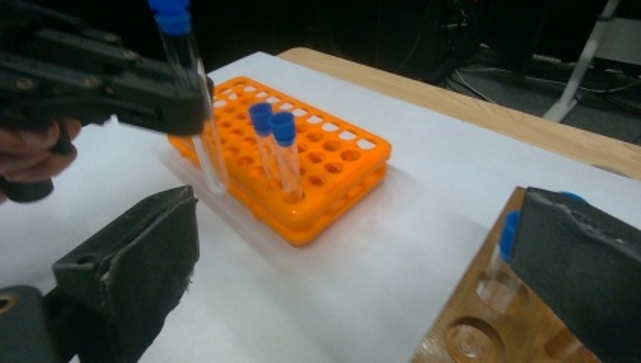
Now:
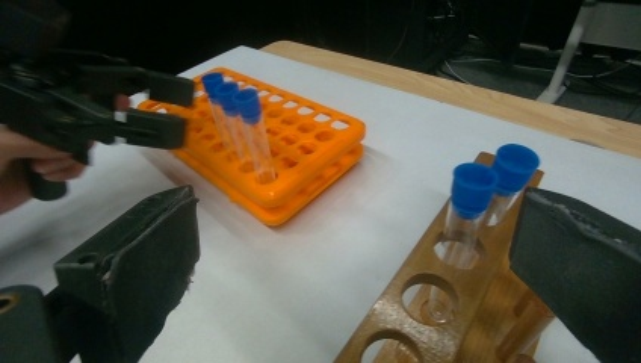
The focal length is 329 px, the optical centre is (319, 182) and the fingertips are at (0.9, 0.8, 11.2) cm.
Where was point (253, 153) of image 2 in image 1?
[281, 171]
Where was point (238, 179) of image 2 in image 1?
[263, 195]
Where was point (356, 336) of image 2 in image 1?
out of view
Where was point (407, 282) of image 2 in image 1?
[450, 324]
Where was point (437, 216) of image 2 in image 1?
[477, 253]
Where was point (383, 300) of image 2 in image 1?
[428, 342]
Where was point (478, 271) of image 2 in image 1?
[523, 318]
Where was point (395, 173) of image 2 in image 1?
[419, 194]
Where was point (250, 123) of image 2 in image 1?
[284, 145]
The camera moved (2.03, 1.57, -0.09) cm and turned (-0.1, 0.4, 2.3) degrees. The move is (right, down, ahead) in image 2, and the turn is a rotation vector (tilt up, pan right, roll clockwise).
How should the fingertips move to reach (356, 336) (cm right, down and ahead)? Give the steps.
In image 1: out of view, so can't triangulate
Depth: about 12.6 cm
Right of the camera = (x - centre x) * depth / focal length = (356 - 319) * 12.6 / 329 = 1.4 cm
Down from the camera = (y - centre y) * depth / focal length = (336 - 182) * 12.6 / 329 = 5.9 cm
Offset = (right, down, depth) - fingertips = (1.4, 5.9, 12.6) - (0.9, 0.8, 11.2) = (0.5, 5.1, 1.4) cm
Between the fingers? no
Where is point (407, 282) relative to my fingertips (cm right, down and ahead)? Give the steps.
In image 1: (450, 324)
Lens distortion: small
Without the rotation = (450, 324) rotated by (0.1, -0.4, -2.3) degrees = (453, 318)
Disparity in x = 453 - 407 = 46 px
Pixels from centre = 453 - 319 = 134 px
Depth = (focal length * move right - pixels from centre * move ahead) / disparity = (329 * 2.03 - 134 * (-0.09)) / 46 = (667.87 - (-12.06)) / 46 = 679.93 / 46 = 14.8 cm
Right of the camera = (x - centre x) * depth / focal length = (407 - 319) * 14.8 / 329 = 4.0 cm
Down from the camera = (y - centre y) * depth / focal length = (282 - 182) * 14.8 / 329 = 4.5 cm
Offset = (right, down, depth) - fingertips = (4.0, 4.5, 14.8) - (0.9, 0.8, 11.2) = (3.1, 3.7, 3.6) cm
Between the fingers? no
